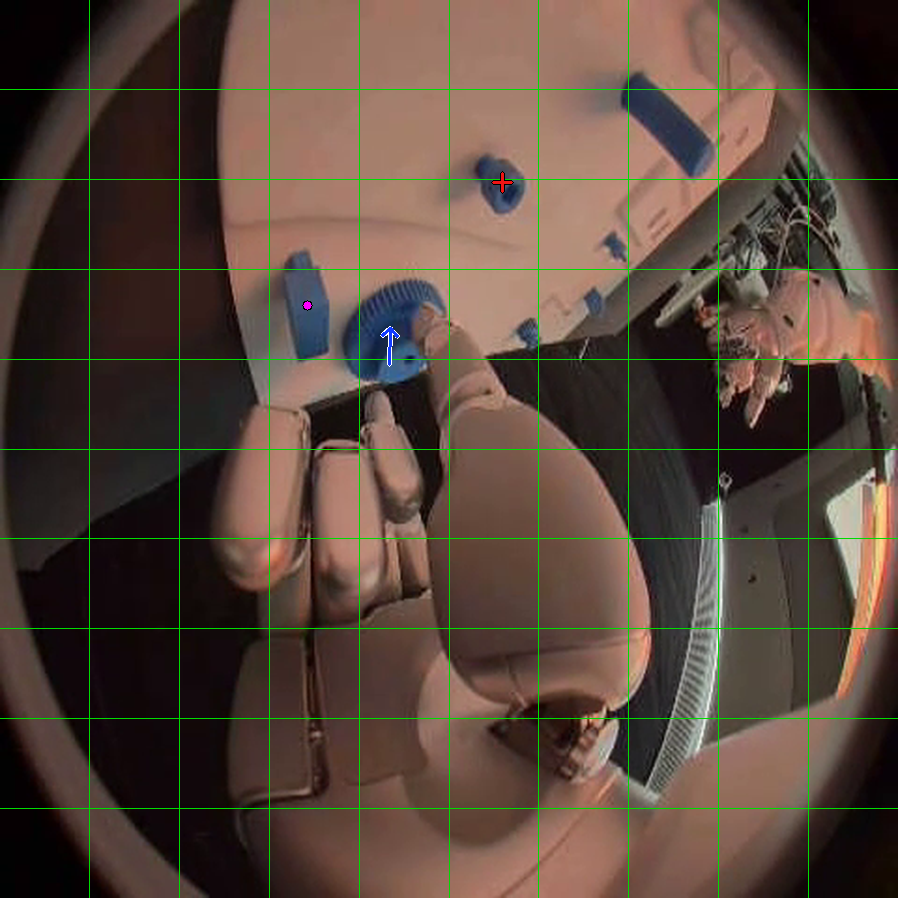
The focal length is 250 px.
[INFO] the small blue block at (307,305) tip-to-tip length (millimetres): 32
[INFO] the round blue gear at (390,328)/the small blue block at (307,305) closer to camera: small blue block
